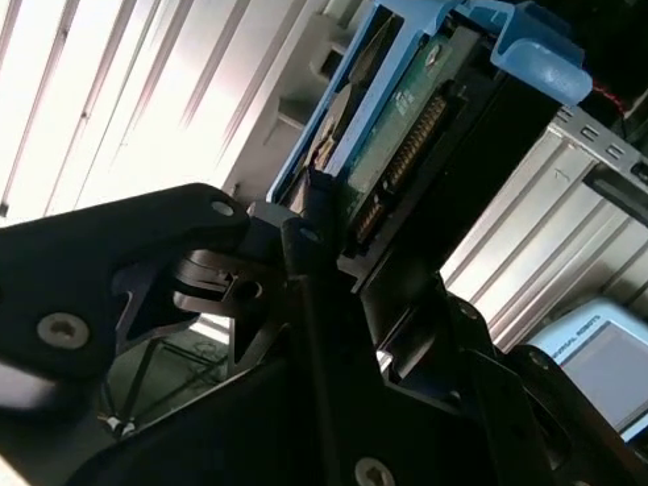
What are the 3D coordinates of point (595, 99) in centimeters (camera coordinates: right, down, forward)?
(16.6, -8.7, 31.7)

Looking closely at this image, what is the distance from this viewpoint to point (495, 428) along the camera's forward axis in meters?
0.082

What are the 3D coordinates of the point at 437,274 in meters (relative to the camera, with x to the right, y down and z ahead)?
(0.028, 0.008, 0.129)

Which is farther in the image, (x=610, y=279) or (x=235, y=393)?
(x=610, y=279)

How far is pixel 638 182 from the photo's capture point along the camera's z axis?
33.4 centimetres

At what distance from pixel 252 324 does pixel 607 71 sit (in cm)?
44.3

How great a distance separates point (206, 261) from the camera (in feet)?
0.346

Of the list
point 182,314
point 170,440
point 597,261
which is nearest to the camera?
point 170,440

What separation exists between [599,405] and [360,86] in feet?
1.979

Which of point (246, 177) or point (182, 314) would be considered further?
point (246, 177)

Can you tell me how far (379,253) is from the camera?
12.6cm

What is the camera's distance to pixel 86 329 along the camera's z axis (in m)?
0.070

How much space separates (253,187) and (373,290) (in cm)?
39.4

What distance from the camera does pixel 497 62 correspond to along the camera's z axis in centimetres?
10.3

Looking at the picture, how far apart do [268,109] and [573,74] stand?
39.7 cm

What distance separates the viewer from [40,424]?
2.54 inches

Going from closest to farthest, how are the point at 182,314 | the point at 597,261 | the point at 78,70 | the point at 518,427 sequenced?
the point at 518,427
the point at 182,314
the point at 78,70
the point at 597,261

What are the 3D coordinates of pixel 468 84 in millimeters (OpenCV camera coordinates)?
(31, -34, 111)

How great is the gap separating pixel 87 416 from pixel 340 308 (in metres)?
0.044

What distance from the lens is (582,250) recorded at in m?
0.560

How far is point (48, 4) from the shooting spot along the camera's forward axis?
1.425ft

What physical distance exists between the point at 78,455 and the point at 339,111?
0.150 m

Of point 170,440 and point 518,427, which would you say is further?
point 518,427
